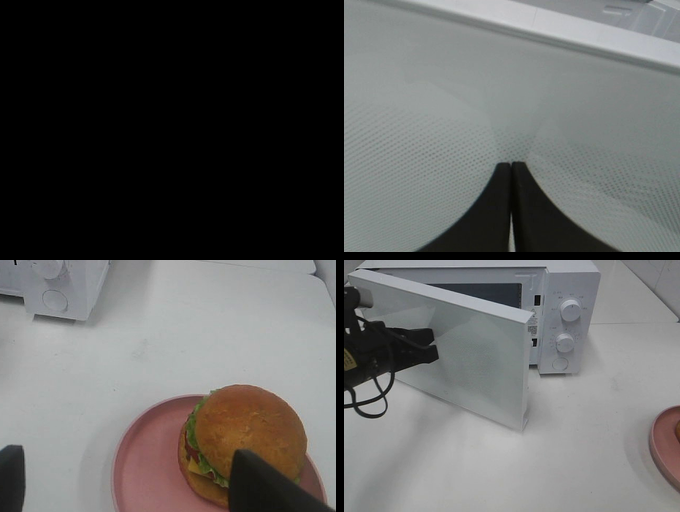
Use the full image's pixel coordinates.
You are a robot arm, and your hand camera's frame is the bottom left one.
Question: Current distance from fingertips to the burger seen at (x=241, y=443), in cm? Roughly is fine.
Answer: approx. 19 cm

